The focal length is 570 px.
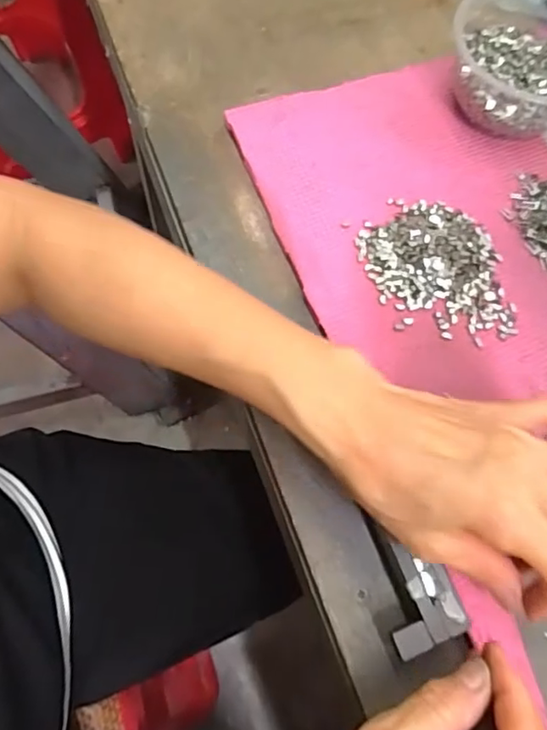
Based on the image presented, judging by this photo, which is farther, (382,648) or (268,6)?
(268,6)

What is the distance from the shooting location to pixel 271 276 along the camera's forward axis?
14.84 inches

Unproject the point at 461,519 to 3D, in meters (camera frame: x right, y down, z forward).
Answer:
(0.080, 0.064, 0.253)

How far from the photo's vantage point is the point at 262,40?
44.6cm

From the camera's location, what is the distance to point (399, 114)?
410 mm

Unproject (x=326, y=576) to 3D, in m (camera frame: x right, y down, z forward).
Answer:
(0.029, 0.113, 0.326)

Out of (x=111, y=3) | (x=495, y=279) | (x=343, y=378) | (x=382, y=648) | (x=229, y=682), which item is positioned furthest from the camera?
(x=229, y=682)

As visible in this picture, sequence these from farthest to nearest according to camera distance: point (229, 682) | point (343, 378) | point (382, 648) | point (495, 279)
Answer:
point (229, 682)
point (495, 279)
point (382, 648)
point (343, 378)

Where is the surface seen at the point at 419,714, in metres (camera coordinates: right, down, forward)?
(0.062, 0.146, 0.262)

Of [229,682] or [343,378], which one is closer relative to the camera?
[343,378]

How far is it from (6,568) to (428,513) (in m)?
0.261

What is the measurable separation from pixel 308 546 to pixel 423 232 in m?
0.208

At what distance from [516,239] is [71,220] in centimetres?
28.9

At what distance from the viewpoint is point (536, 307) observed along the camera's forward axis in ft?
1.219

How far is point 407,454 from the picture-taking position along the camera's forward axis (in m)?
0.257

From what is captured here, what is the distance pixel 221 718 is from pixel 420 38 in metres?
0.930

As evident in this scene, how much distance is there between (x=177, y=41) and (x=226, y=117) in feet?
0.334

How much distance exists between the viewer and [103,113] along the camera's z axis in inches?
40.04

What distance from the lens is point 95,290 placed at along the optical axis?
0.925 feet

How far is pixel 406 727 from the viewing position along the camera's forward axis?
0.848 feet

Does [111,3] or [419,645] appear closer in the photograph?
[419,645]

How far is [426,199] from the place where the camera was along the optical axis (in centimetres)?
39.0

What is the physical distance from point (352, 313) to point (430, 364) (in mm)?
57
